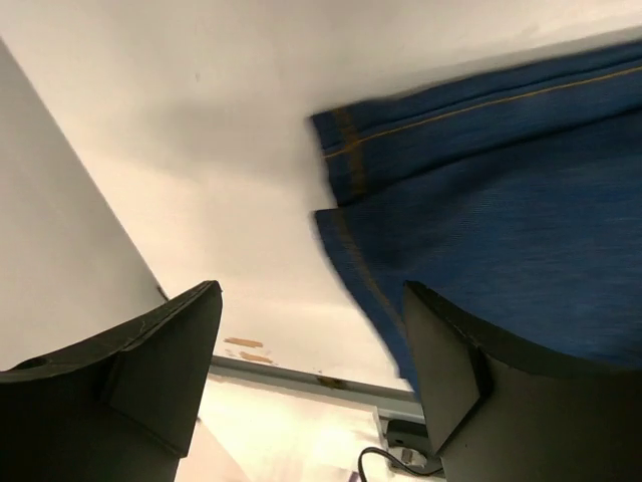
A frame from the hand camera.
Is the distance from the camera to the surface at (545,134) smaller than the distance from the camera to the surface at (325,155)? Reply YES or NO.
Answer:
YES
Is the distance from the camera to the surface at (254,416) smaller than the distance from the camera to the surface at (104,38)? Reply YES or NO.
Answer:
NO
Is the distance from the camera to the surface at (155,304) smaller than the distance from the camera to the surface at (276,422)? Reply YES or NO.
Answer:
YES
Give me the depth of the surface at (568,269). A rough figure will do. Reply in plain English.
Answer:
Somewhere near 148 millimeters.
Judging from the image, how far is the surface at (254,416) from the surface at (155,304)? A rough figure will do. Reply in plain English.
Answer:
They're about 139 millimeters apart.
